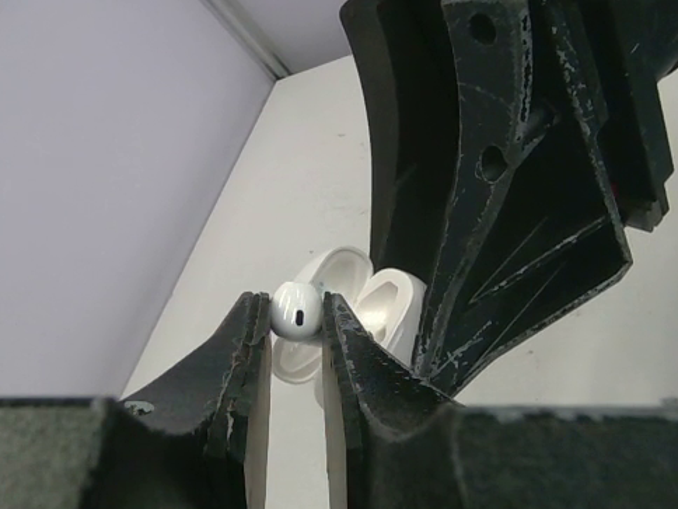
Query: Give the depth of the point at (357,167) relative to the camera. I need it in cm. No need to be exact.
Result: Estimated at 64 cm.
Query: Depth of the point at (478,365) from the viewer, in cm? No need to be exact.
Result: The depth is 18 cm.
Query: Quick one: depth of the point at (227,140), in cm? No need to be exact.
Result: It's roughly 84 cm from the lens.
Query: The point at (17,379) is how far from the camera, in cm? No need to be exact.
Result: The point at (17,379) sits about 60 cm away.
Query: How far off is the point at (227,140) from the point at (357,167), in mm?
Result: It's about 294 mm.
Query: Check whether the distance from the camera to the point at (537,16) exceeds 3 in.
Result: yes
